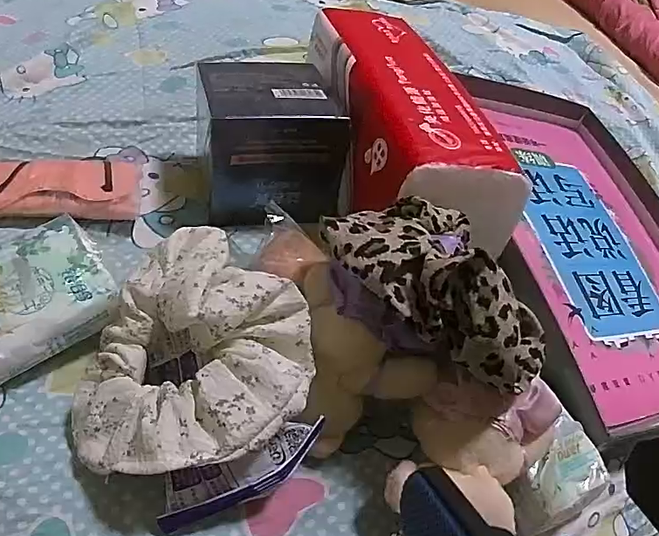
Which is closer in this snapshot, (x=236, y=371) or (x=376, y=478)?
(x=236, y=371)

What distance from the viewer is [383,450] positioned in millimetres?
226

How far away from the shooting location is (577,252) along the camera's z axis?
0.36m

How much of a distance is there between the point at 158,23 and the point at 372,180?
0.998ft

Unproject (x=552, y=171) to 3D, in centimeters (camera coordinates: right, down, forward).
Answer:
(19.3, -8.3, 42.5)

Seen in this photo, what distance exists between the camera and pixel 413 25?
546 millimetres

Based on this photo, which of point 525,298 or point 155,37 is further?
point 155,37

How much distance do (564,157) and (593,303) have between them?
0.563ft

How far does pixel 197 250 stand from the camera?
7.91 inches

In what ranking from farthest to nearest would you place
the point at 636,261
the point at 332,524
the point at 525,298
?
the point at 636,261
the point at 525,298
the point at 332,524

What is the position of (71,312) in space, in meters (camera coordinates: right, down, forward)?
(-0.106, 0.018, 0.202)

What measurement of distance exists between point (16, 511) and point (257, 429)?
10.0 cm

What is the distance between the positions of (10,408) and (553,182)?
41.2cm

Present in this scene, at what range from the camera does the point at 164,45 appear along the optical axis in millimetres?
413

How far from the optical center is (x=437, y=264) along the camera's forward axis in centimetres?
18.4

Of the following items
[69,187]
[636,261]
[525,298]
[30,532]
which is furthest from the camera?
[636,261]

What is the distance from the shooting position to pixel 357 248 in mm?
193

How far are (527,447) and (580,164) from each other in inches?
13.16

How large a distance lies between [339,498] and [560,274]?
0.721 feet

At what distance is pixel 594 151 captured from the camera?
47.8cm

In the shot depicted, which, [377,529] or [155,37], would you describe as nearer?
[377,529]

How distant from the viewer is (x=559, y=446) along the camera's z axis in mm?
219

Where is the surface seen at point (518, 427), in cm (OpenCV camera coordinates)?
(7.9, 6.0, 20.1)
